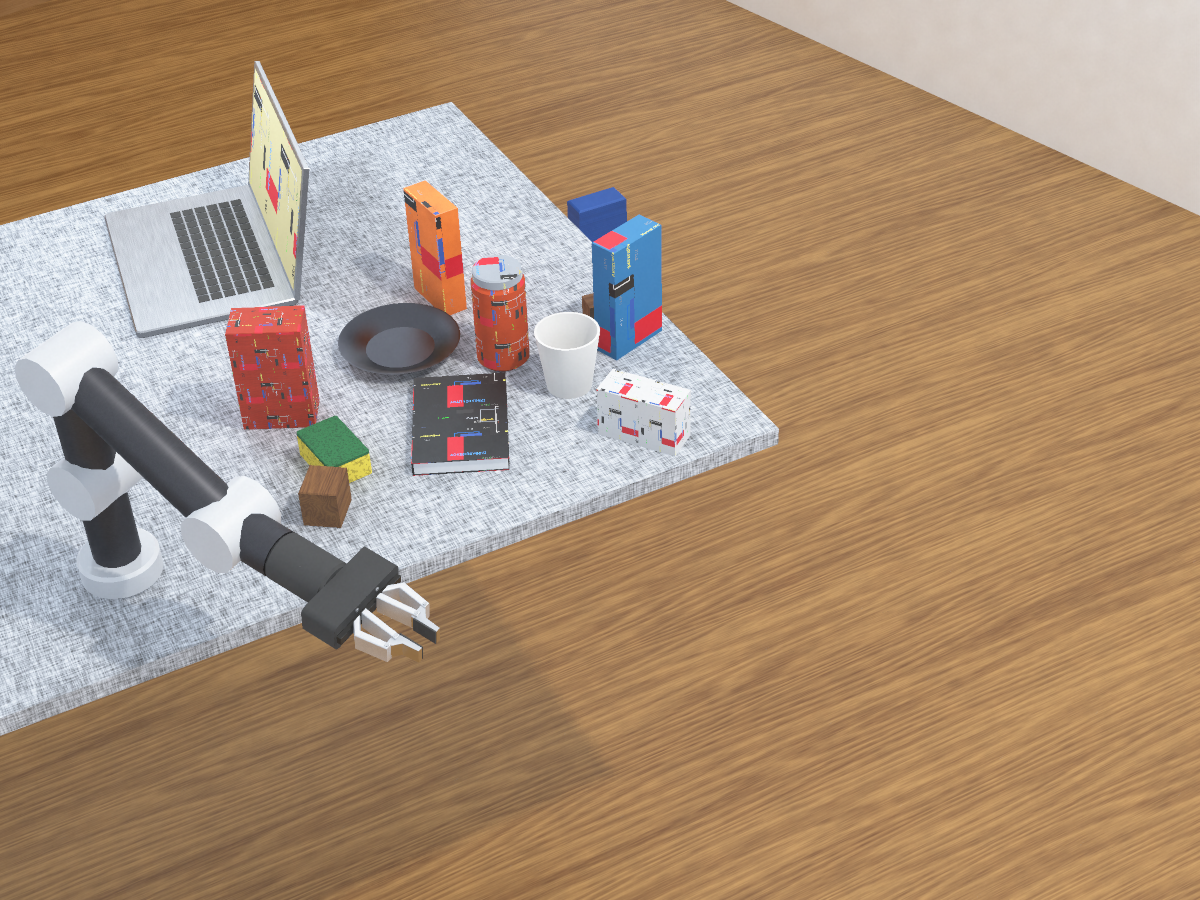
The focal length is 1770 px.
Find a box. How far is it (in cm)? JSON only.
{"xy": [435, 247], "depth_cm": 246.8}
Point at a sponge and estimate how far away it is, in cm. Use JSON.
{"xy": [334, 447], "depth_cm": 225.0}
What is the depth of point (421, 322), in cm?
251.3
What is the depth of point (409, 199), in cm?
248.2
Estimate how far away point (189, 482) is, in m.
1.915
